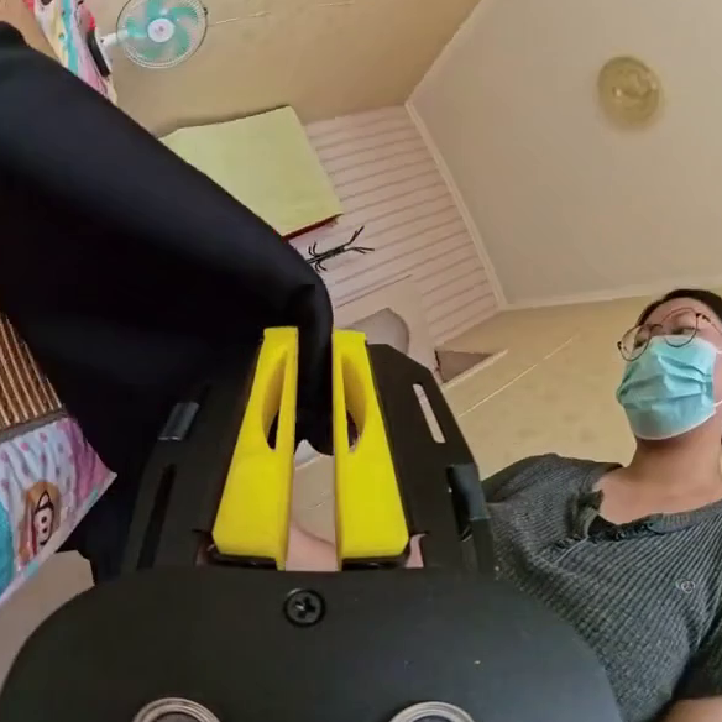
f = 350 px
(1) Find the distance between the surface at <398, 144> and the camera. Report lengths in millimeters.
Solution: Somewhere near 2885 mm.
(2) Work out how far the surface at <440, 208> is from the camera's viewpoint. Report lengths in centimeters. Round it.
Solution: Around 309 cm.
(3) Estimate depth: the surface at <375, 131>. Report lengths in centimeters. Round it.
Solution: That's 279 cm.
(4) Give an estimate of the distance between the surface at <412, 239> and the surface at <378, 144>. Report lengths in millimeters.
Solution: I get 949 mm.
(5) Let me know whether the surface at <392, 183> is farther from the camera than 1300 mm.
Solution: yep
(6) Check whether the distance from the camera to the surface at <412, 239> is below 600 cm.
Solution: yep
